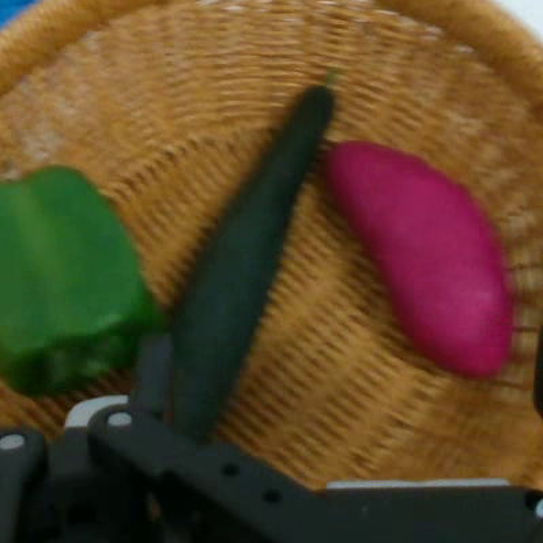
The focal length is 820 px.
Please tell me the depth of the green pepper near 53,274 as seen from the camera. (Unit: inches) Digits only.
11.4
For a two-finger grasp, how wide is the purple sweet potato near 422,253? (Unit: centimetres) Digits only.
4.5
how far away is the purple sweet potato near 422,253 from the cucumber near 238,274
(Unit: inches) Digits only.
2.7
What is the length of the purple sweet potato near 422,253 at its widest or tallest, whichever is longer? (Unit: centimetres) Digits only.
10.1
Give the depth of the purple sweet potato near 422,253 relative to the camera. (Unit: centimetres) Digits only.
30.2
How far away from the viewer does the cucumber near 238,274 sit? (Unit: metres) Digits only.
0.314
